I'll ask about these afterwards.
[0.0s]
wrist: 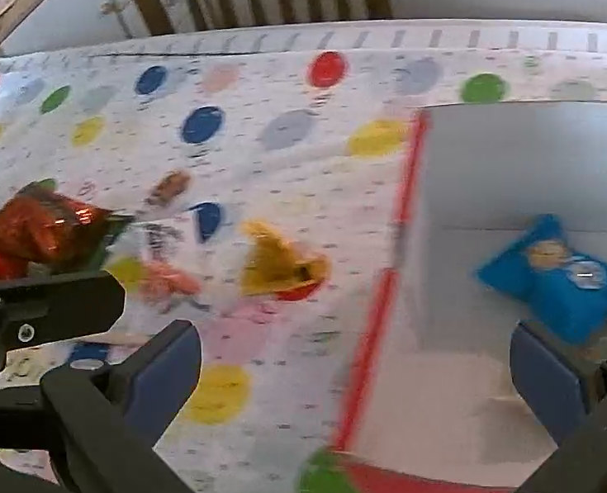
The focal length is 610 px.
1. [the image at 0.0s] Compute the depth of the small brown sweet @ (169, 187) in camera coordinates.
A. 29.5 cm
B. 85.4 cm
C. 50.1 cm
C. 50.1 cm
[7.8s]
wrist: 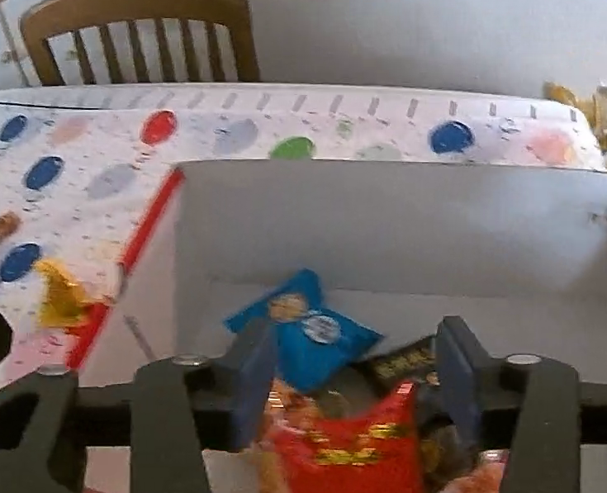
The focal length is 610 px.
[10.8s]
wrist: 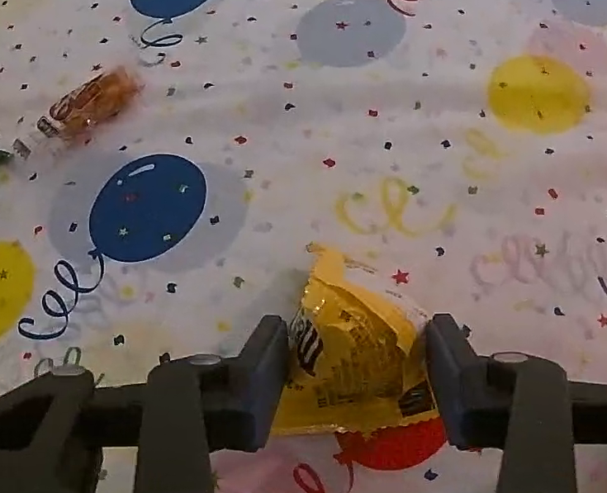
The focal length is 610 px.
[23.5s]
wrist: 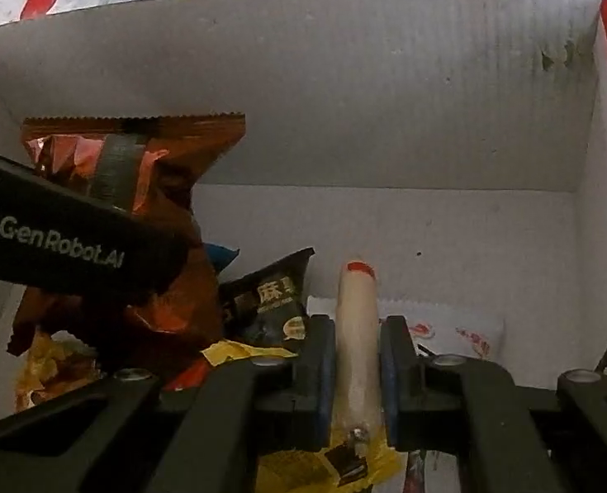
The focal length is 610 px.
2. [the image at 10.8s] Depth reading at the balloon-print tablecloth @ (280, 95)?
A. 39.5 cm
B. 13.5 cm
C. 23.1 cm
C. 23.1 cm
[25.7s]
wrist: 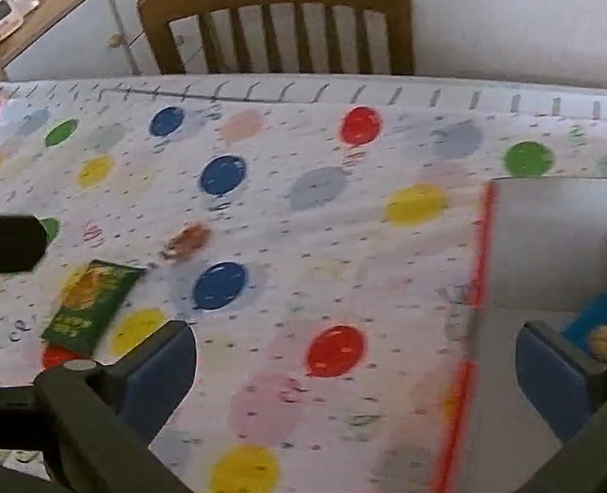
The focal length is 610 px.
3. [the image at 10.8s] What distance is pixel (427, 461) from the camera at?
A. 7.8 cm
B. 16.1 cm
B. 16.1 cm
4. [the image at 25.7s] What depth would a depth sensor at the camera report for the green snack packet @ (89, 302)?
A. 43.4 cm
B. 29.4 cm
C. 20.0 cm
A. 43.4 cm
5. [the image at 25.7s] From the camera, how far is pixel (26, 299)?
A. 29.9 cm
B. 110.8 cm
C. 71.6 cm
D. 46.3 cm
D. 46.3 cm
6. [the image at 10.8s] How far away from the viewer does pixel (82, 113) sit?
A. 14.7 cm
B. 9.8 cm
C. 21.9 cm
C. 21.9 cm
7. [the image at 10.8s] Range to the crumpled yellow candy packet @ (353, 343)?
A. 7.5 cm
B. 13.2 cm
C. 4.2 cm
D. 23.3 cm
B. 13.2 cm
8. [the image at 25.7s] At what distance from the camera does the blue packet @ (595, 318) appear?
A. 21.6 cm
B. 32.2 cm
B. 32.2 cm
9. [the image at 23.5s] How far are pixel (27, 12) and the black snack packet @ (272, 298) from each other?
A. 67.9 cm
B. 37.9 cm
B. 37.9 cm
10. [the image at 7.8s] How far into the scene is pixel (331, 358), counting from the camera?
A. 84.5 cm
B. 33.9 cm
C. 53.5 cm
B. 33.9 cm
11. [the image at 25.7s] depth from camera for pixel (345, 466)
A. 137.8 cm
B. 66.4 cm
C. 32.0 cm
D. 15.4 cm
C. 32.0 cm
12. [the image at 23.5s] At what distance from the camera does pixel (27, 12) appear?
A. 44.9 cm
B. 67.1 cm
A. 44.9 cm
